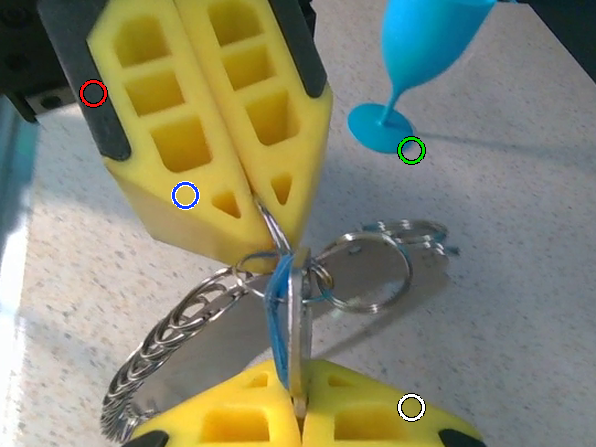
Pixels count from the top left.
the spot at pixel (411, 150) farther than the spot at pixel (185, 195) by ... 376 mm
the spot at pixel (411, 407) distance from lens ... 69 mm
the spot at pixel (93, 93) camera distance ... 85 mm
